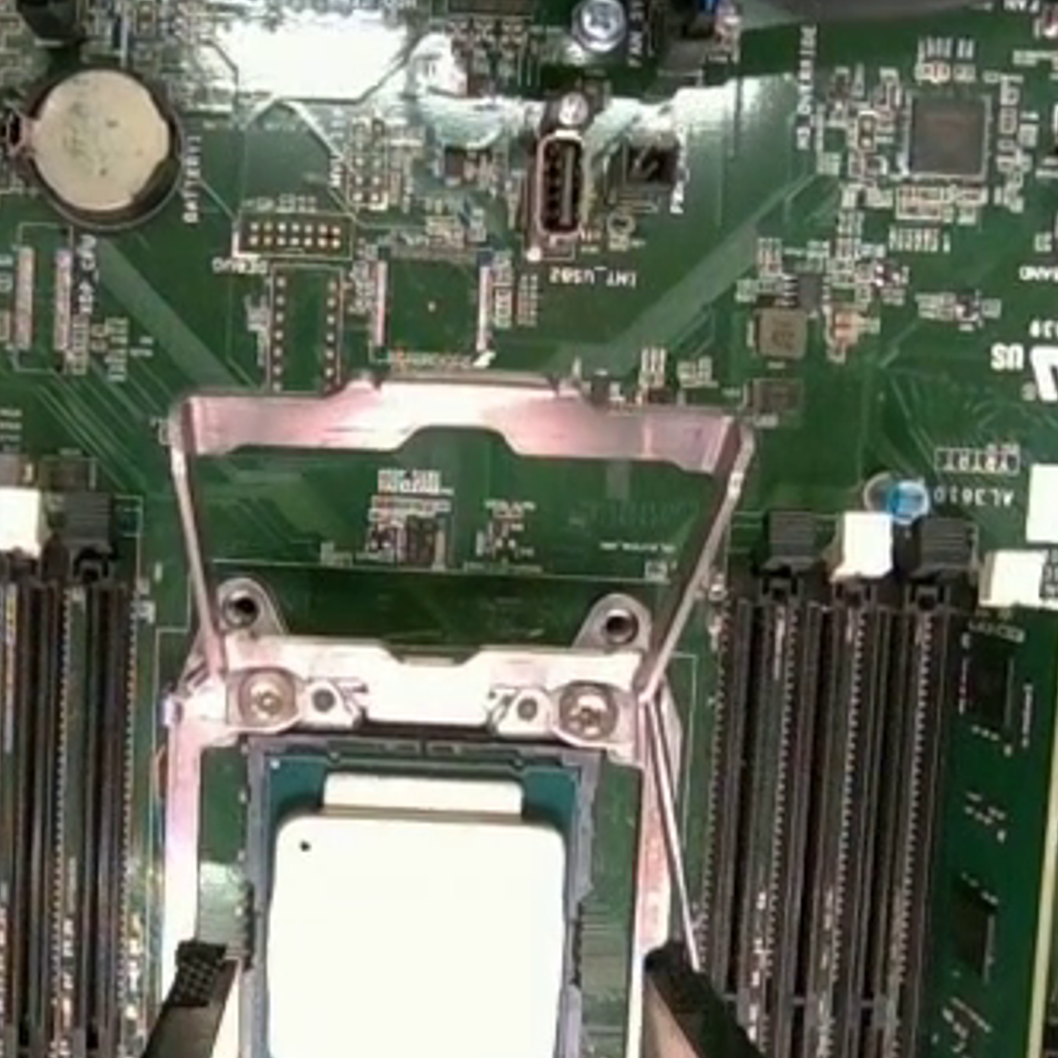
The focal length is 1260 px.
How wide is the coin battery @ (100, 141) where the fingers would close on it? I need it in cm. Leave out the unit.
2.4
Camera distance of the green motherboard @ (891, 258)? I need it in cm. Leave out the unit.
18.5
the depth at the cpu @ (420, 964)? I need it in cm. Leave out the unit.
18.3
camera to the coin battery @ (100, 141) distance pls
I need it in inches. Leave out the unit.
7.1
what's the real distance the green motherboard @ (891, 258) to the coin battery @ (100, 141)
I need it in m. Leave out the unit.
0.116
